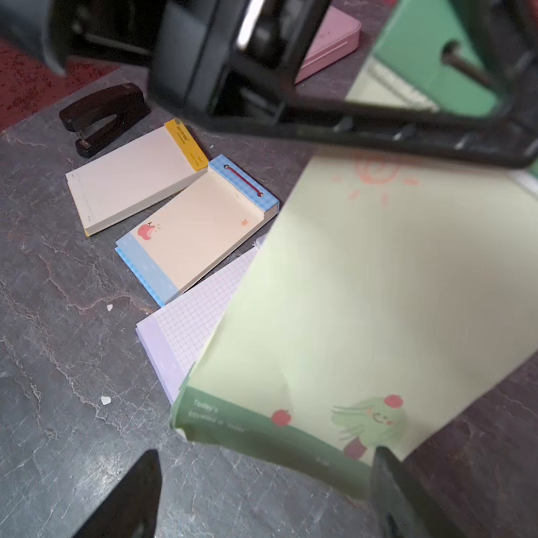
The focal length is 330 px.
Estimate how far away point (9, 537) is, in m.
0.23
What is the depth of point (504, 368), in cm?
10.6
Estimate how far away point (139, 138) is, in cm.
39.0
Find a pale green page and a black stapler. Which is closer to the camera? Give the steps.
Pale green page: at (417, 275), depth ≈ 9.8 cm
Black stapler: at (119, 103), depth ≈ 40.1 cm
Compare the depths: 9.8 < 40.1
Closer: pale green page
